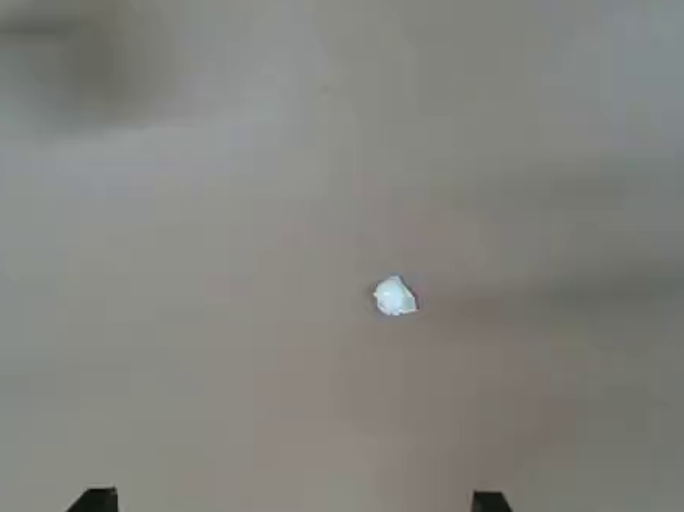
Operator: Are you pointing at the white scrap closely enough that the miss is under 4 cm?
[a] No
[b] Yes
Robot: a
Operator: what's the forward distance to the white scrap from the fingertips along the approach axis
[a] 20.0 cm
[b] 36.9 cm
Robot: b
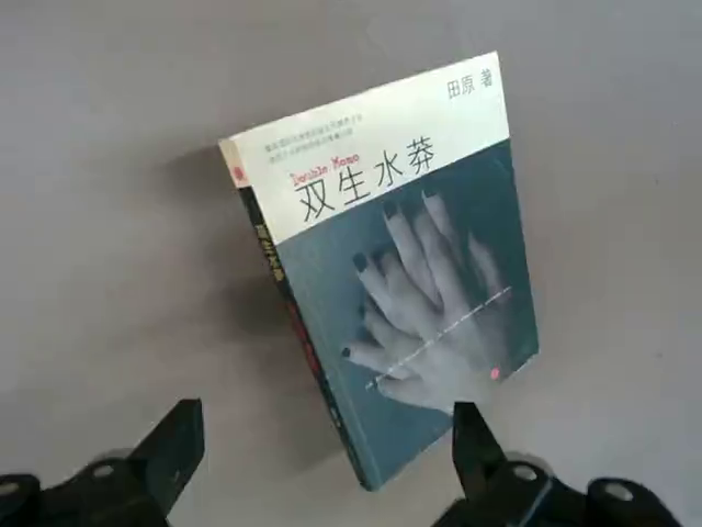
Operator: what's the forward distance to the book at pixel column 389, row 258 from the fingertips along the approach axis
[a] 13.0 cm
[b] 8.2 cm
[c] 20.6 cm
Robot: b
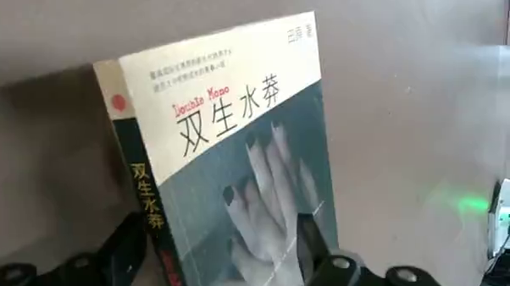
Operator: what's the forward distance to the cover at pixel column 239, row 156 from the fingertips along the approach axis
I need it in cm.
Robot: 1.8 cm
